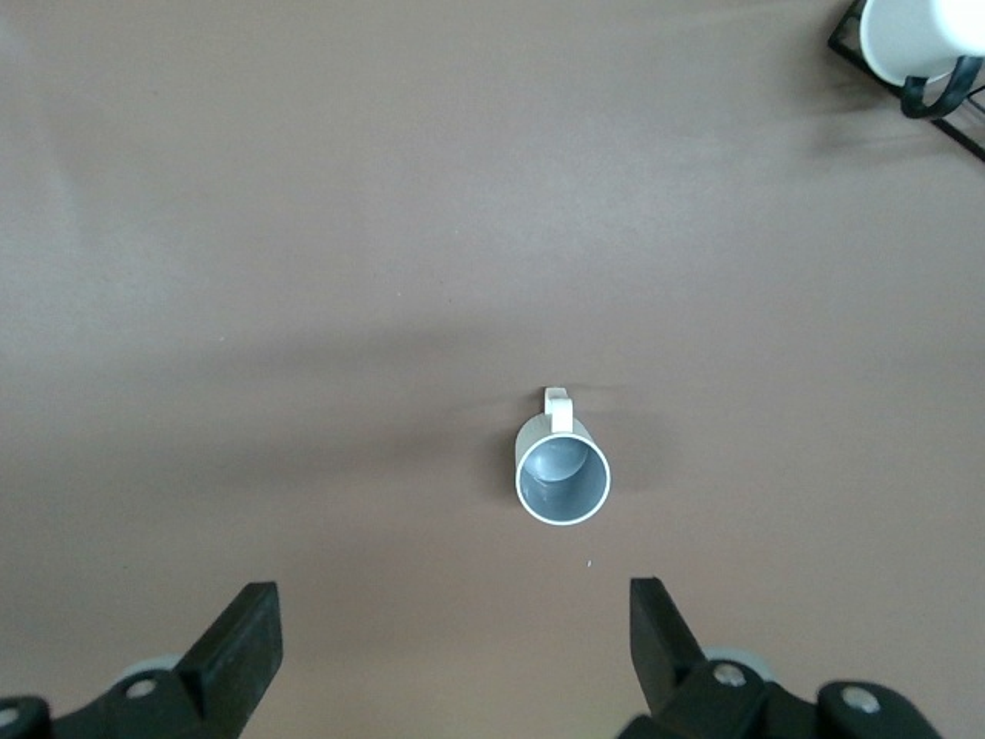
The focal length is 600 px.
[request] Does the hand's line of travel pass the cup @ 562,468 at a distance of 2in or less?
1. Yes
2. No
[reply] 2. No
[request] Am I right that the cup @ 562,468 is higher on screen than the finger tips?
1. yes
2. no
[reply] 1. yes
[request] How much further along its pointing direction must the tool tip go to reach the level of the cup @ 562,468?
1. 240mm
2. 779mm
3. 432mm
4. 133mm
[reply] 3. 432mm
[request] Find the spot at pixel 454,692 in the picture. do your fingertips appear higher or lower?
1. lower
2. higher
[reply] 2. higher
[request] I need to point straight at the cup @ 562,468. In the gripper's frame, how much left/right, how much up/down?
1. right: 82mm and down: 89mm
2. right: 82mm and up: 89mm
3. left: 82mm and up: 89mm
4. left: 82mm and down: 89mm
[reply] 1. right: 82mm and down: 89mm
